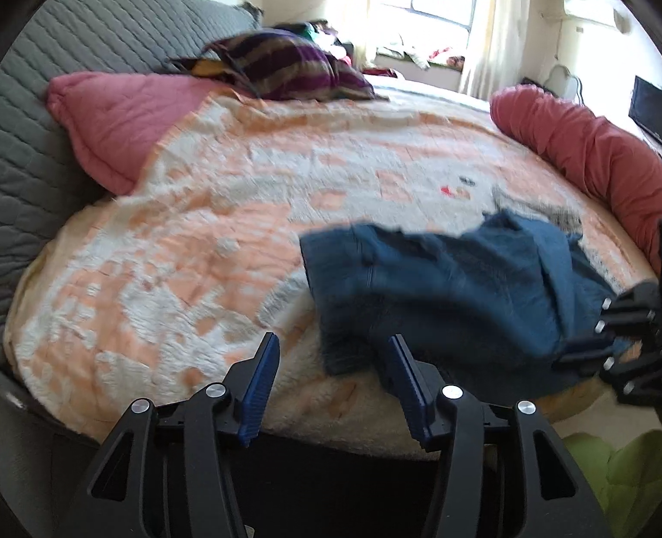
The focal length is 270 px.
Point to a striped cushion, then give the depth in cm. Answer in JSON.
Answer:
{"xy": [288, 64], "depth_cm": 55.1}

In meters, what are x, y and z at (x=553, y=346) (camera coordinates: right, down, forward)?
(0.169, 0.058, 0.142)

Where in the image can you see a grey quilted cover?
(55,68)

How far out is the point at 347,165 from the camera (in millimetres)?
413

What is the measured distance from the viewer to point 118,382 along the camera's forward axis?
0.447 feet

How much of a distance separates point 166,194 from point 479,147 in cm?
72.8

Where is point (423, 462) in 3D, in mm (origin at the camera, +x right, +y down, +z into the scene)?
(71, 148, 155)

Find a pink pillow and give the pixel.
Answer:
[115,120]

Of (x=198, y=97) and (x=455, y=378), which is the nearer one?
(x=455, y=378)

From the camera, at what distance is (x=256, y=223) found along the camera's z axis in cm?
28.1

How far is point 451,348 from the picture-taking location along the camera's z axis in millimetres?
151

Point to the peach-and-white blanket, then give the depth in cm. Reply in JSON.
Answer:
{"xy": [197, 232], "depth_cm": 25.9}

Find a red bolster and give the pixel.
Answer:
(595, 146)

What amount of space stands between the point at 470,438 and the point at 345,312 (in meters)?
0.11

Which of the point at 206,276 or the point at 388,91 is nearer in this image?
the point at 206,276

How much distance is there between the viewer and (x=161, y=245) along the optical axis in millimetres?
238

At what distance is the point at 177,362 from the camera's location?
0.15 m

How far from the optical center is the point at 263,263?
23.4 cm

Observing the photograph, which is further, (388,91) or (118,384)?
(388,91)

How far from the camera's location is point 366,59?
1.99 meters

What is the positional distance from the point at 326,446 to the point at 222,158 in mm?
450

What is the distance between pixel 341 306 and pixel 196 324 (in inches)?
4.48
